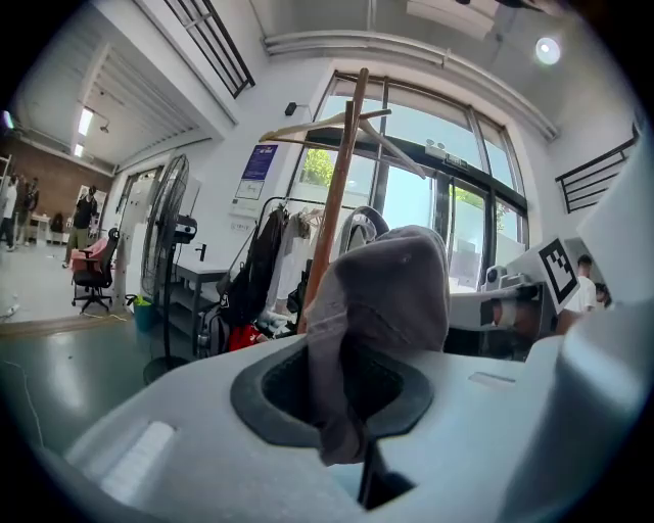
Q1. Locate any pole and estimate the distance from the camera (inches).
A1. (333,204), 11.1 in

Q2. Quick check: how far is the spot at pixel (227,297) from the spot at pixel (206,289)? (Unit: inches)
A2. 17.0 in.

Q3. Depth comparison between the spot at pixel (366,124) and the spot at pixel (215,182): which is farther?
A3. The spot at pixel (215,182).

